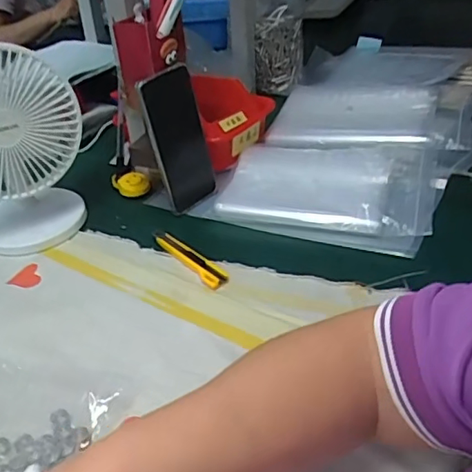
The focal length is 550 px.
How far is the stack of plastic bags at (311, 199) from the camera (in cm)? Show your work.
Edge pixels: (219, 189), (431, 224)
True span parallel to the image plane ≈ 26.2 cm
Span in the image = √((431 - 219)² + (224 - 189)²) = 215 px
Depth = focal length · true span / span in the image = 550 · 26.2 / 215 = 67.0 cm
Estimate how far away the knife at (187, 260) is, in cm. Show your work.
Edge pixels: (157, 232), (223, 285)
True span parallel to the image plane ≈ 9.3 cm
Span in the image = √((223 - 157)² + (285 - 232)²) = 85 px
Depth = focal length · true span / span in the image = 550 · 9.3 / 85 = 60.2 cm
